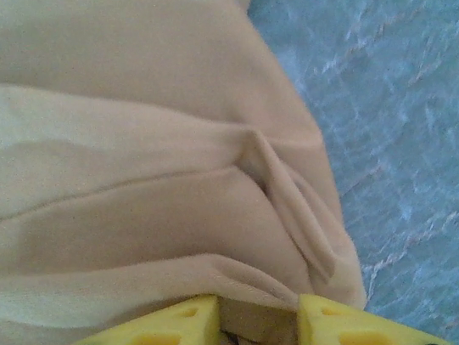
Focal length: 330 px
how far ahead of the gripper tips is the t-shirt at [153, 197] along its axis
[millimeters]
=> 18mm
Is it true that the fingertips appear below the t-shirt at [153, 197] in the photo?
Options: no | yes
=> yes
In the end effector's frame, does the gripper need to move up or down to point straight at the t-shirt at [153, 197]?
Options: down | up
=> up
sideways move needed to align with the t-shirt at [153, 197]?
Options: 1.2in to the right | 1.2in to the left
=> 1.2in to the left
